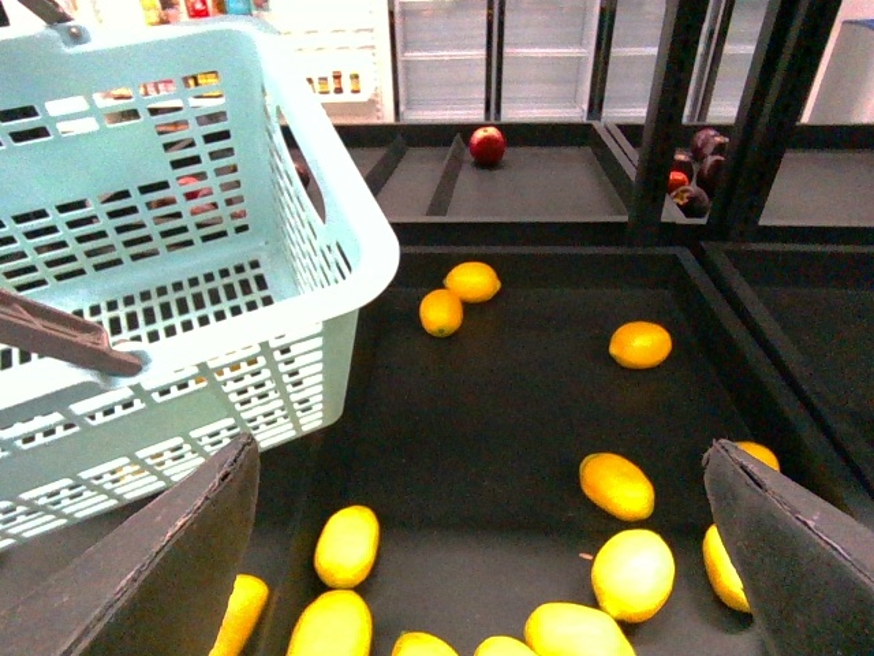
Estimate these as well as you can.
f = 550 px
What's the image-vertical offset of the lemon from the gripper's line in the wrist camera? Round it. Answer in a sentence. It's 34 cm down.
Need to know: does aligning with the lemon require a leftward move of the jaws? no
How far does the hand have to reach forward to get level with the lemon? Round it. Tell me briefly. Approximately 22 cm.
